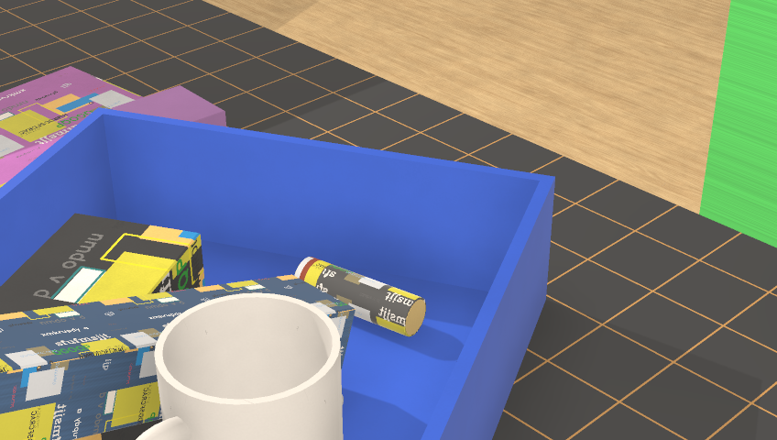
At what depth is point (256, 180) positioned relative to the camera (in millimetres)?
670

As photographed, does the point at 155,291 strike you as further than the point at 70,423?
Yes

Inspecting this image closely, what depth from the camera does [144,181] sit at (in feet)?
2.281

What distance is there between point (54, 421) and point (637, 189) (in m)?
0.424

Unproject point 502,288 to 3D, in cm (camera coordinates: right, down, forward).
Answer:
(5.0, 3.0, 53.2)

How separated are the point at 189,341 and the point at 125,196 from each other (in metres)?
0.244

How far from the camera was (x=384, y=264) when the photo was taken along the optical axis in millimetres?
671

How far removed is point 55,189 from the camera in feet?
2.121

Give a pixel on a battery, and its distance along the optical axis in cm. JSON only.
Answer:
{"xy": [366, 296], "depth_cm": 62.2}

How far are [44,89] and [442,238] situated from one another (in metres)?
0.321

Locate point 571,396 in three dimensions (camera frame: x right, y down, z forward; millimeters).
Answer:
(87, 84, 586)

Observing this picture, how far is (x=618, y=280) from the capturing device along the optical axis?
67.2 centimetres

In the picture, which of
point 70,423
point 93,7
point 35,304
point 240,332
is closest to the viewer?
point 70,423

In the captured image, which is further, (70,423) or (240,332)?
(240,332)

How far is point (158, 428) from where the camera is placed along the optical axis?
0.436 m

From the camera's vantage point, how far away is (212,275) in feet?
2.204

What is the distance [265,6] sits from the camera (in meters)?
3.037

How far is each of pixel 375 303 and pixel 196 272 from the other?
0.310ft
